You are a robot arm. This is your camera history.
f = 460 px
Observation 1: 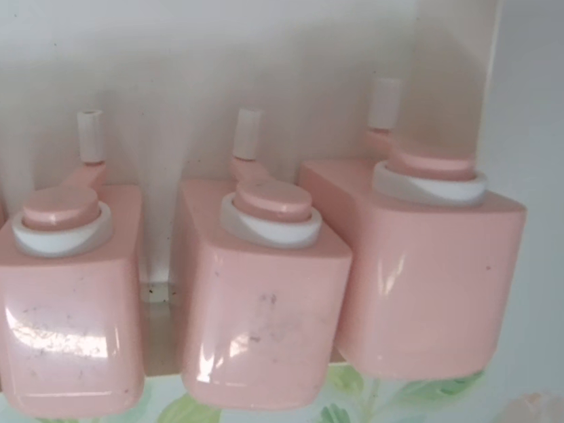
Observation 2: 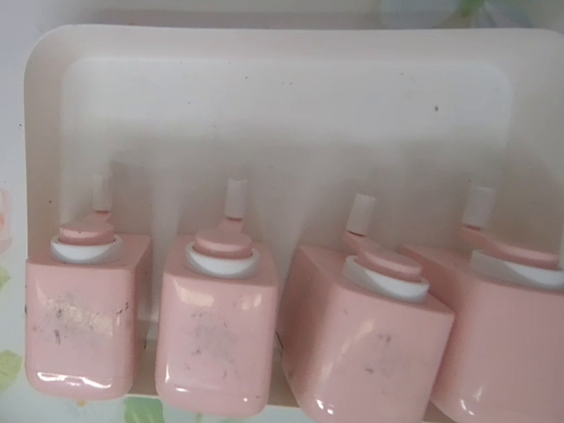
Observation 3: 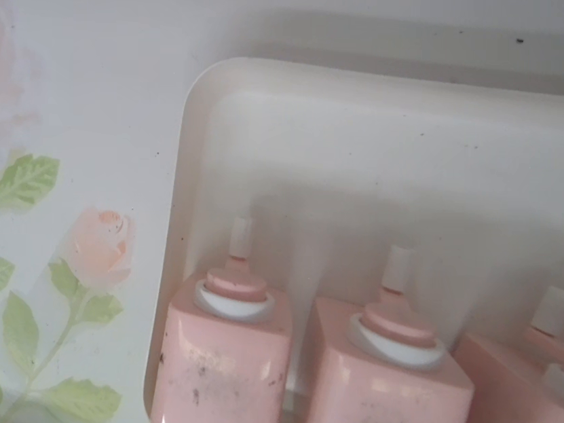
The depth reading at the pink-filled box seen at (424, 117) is 26.3 cm.
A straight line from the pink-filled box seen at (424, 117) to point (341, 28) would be 6.0 cm long.
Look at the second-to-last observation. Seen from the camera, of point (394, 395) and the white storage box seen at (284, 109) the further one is the white storage box seen at (284, 109).
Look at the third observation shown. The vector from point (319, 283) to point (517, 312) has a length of 9.4 cm.
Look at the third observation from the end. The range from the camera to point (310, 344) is 17.5 cm.
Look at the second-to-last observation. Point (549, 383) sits 23.7 cm from the camera.
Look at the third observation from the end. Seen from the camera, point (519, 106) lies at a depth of 26.4 cm.
